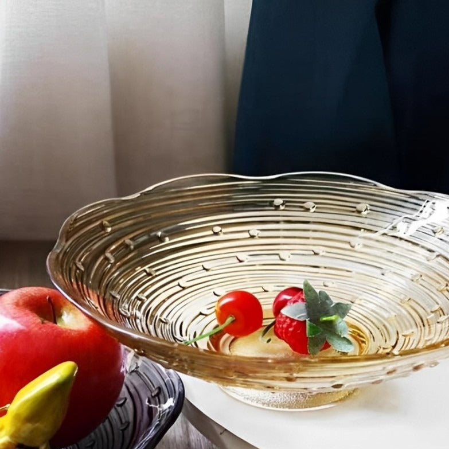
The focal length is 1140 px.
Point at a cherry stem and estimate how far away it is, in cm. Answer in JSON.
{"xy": [212, 331], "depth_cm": 66.9}
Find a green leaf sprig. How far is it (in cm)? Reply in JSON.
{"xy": [321, 320], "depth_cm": 65.2}
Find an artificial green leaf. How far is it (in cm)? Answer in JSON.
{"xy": [312, 301], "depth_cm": 65.2}
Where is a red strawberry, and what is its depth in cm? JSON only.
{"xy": [293, 328], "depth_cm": 66.9}
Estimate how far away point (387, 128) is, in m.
0.960
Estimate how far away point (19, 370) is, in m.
0.628
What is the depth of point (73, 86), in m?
0.868
